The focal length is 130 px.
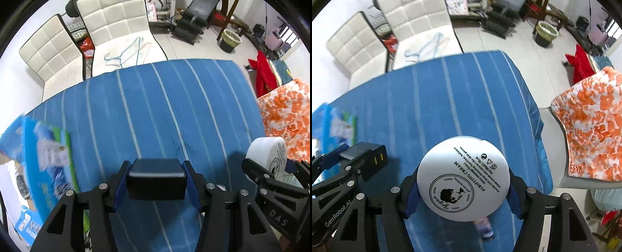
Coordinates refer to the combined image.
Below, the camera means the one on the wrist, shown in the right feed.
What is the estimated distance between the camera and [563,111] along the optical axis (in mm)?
446

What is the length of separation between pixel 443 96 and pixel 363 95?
0.752 feet

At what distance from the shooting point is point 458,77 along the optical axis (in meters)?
0.246

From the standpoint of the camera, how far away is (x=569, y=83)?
0.988m

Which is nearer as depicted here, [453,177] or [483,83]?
[453,177]

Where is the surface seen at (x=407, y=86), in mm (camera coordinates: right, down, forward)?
(-127, -87, 249)

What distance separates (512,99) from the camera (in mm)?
231

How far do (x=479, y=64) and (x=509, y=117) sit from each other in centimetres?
12.7

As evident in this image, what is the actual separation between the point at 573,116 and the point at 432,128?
21.15 inches

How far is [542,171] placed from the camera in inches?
17.44

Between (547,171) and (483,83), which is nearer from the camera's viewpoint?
(483,83)

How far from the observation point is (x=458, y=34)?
1.192m

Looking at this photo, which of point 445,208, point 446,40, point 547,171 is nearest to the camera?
point 445,208

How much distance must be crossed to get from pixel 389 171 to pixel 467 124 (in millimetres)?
184

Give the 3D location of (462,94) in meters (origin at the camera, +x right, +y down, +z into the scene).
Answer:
(-0.009, -0.059, 0.238)

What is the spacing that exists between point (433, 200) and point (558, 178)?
615 millimetres

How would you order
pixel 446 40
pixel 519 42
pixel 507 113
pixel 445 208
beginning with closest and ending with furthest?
pixel 445 208
pixel 507 113
pixel 446 40
pixel 519 42

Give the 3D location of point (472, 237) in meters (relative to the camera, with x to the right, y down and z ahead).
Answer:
(0.013, 0.214, 0.181)

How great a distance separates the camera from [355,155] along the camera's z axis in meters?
0.104

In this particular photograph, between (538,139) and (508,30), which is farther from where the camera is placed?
(508,30)

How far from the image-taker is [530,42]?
3.679 feet

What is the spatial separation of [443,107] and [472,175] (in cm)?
17.1

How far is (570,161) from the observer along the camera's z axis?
0.427 m
